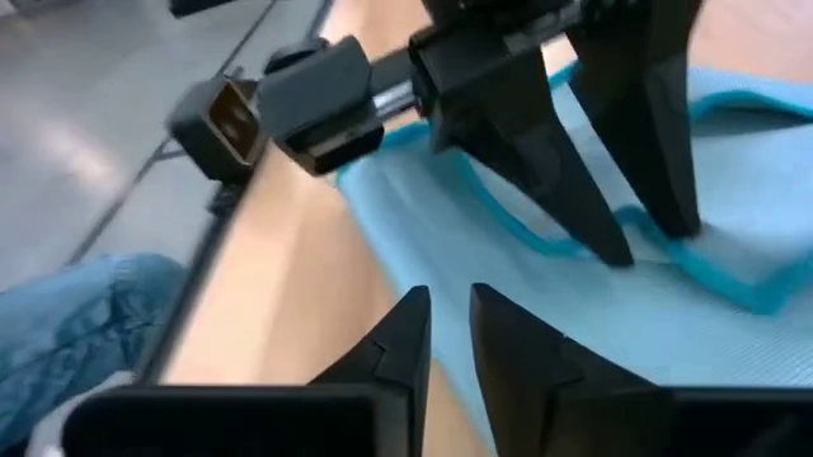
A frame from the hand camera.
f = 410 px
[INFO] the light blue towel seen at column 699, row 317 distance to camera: 13 centimetres.
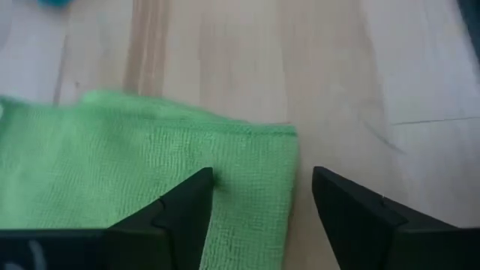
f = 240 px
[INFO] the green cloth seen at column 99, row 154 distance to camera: 13 centimetres.
